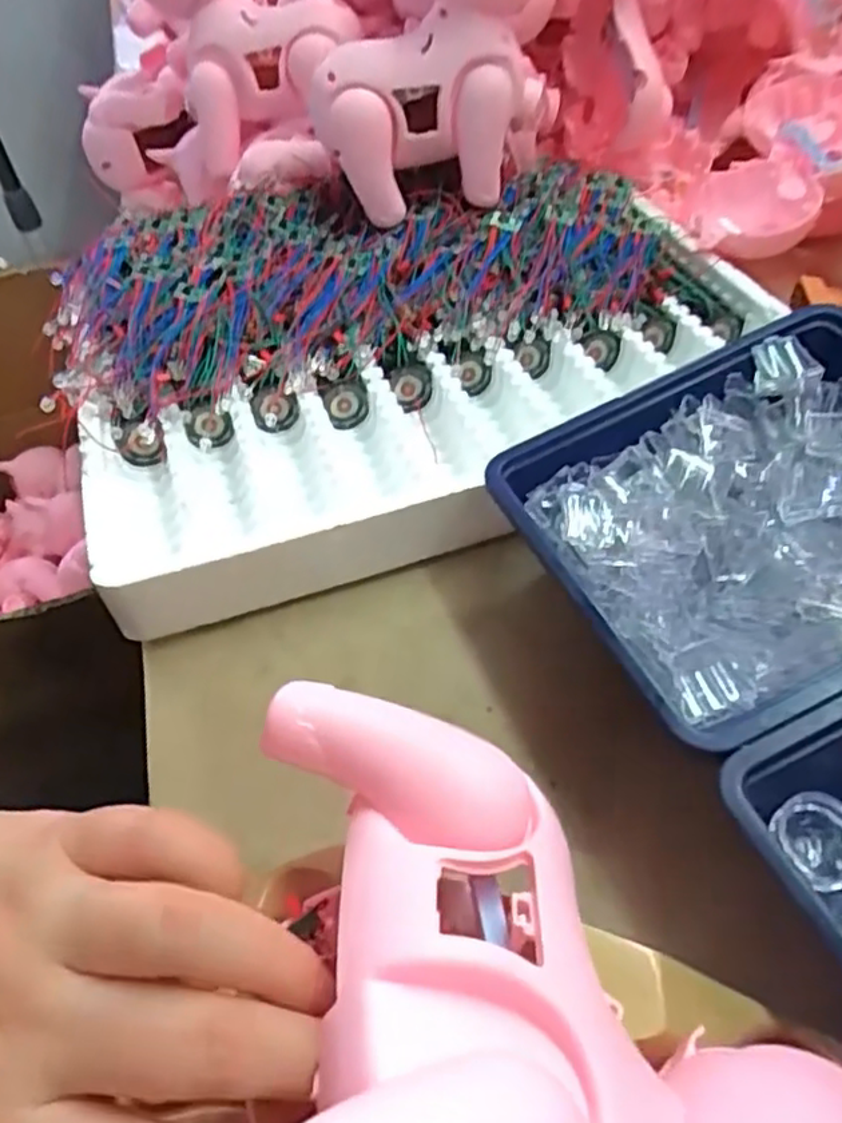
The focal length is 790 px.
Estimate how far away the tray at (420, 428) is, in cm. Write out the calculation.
Edge pixels: (85, 519), (787, 309)
Real size ~ 37.8 cm
Size in the image = sqrt((787 - 85)**2 + (519 - 309)**2) = 733 px
Distance = focal length * real size / size in the image = 790 * 37.8 / 733 = 40.7 cm
